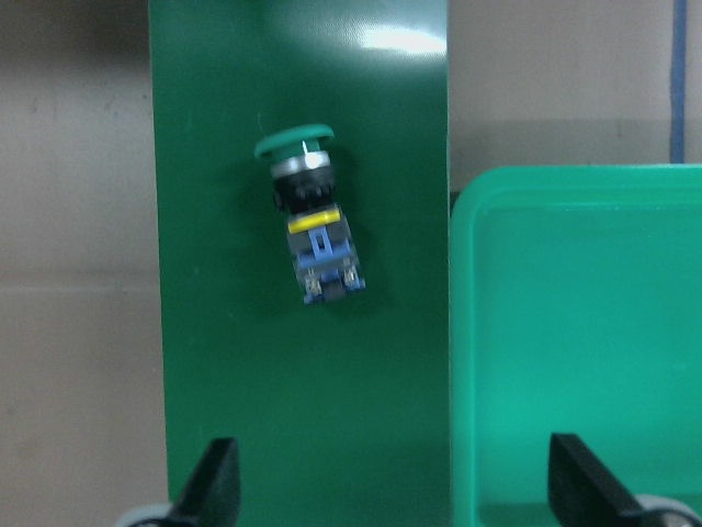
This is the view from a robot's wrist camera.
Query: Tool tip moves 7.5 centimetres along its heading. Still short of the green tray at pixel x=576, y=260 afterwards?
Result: Yes.
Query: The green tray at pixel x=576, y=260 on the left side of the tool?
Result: No.
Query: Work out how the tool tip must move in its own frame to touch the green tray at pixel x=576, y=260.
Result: 13.7 centimetres to the right; 4.3 centimetres up; 18.5 centimetres forward.
